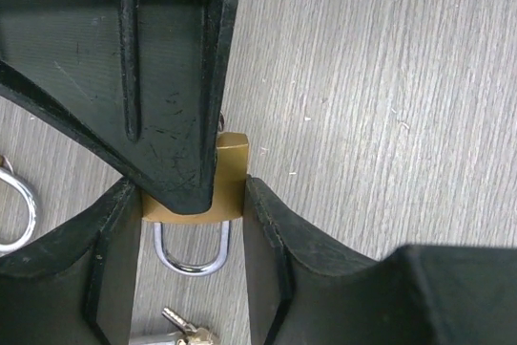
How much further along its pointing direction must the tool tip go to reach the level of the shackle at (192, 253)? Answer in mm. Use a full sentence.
Projected onto the approach axis, the distance from the fingertips to the shackle at (192, 253) comes to 31 mm.
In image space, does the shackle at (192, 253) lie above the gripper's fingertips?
No.
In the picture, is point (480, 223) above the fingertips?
No.
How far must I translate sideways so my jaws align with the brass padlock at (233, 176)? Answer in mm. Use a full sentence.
The left/right displacement of the brass padlock at (233, 176) relative to the tool tip is 15 mm to the right.
